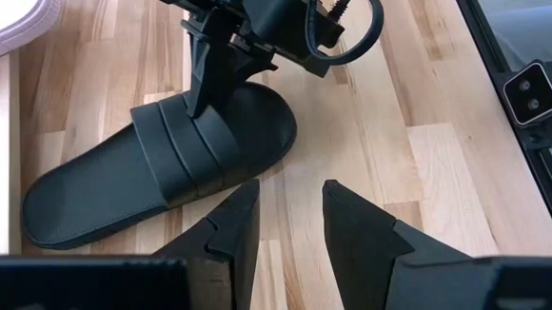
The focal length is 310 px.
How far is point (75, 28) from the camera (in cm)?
39.1
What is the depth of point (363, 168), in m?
0.29
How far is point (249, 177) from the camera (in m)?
0.27
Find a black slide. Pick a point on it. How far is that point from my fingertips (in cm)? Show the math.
Where the fingertips would meet: at (296, 195), depth ≈ 11.0 cm
Black slide: at (175, 158), depth ≈ 24.0 cm
Forward = object depth − fingertip depth = 24.0 − 11.0 = 13.0 cm
Right of the fingertips ≈ -8.2 cm
Down from the fingertips ≈ -0.6 cm
Total distance = √(forward² + right² + down²) = √(13.0² + (-8.2)² + (-0.6)²) = 15.4 cm
